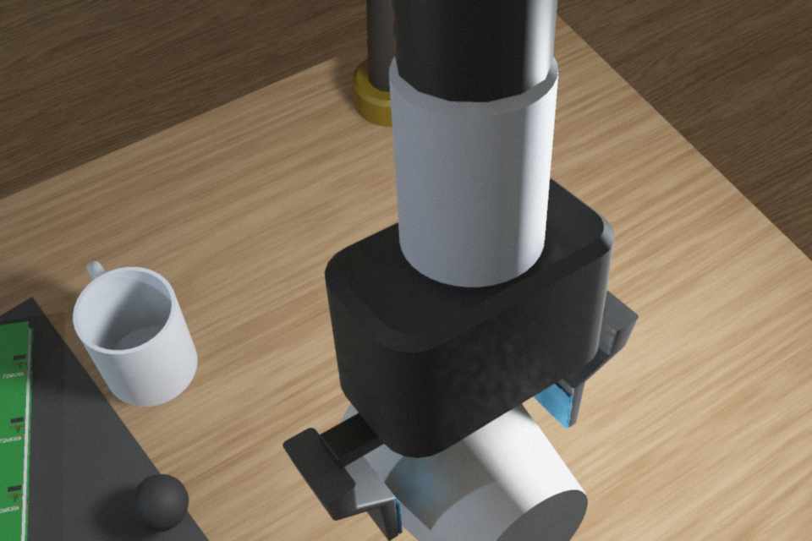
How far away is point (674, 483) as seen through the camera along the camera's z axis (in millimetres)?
681

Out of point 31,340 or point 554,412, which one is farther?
point 31,340

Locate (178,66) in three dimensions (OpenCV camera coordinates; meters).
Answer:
(-0.530, -0.476, 2.132)

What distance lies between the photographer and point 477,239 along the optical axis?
25.3 centimetres

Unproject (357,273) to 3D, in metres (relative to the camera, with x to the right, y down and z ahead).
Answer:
(-0.015, 0.001, 0.276)

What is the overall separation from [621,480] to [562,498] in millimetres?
366

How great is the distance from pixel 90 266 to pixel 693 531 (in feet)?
1.591

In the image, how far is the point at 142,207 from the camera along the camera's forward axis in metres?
0.811

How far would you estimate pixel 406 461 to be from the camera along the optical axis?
0.348m

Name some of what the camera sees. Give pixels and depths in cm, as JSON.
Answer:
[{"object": "ball", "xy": [159, 503], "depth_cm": 62.7}]

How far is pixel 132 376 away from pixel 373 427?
0.411 metres

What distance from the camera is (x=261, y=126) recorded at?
865 millimetres

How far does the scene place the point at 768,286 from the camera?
2.547 feet

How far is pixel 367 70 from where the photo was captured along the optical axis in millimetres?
858

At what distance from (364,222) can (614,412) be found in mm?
268

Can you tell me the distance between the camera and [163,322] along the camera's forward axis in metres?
0.735

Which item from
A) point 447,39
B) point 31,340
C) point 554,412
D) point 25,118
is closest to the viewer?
point 447,39

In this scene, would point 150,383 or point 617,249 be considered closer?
point 150,383
